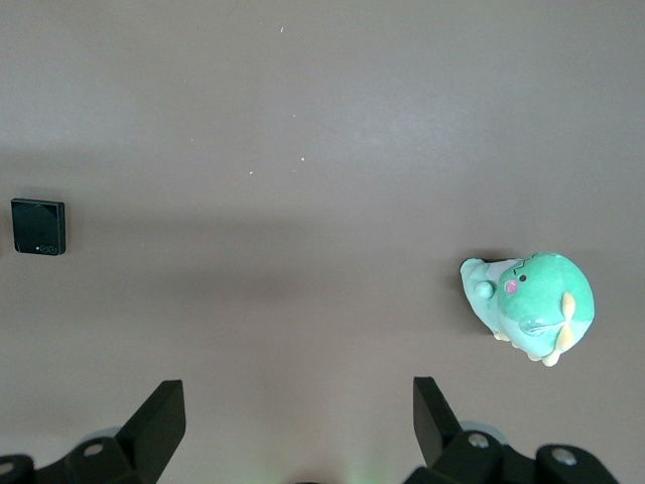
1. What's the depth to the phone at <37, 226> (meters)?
0.590 meters.
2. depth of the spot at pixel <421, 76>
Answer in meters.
0.552 meters.
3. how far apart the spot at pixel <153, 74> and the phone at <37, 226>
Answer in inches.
11.5 inches.
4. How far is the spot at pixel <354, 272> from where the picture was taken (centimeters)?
61.1 centimeters.
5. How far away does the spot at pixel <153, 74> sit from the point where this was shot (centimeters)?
56.1 centimeters.
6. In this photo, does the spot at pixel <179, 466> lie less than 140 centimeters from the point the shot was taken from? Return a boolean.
True
